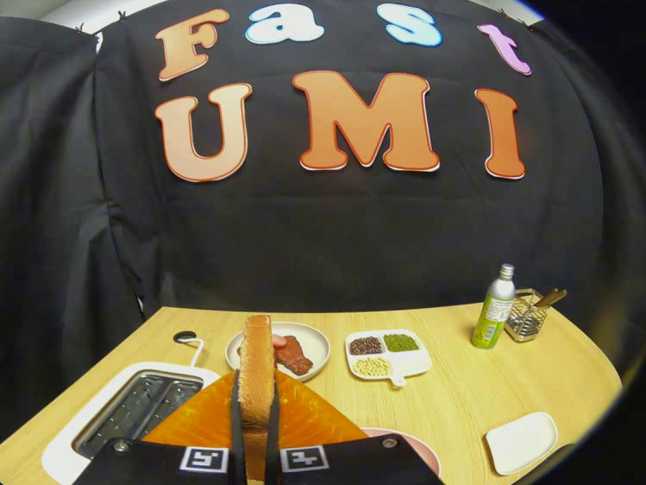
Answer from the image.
**In this picture, how far from the camera is pixel (328,370)? Answer in cm. Leave out the unit.**
47.3

**The toaster at (132,407) closer than 7.6 centimetres to the lens? (yes/no)**
No

**Work out how far pixel (193,85) is from the camera's viewpoint. Answer in cm. Leave out the unit.**
65.8

**what is distance of pixel (496,217) to the camera
Answer in cm. Leave out the unit.**
72.1

**Find the distance between pixel (439,305) and the camera. Answer in cm. Leave out the unit.**
79.7

**Say the depth of pixel (380,177). Answer in cm. Leave out the unit.**
71.1

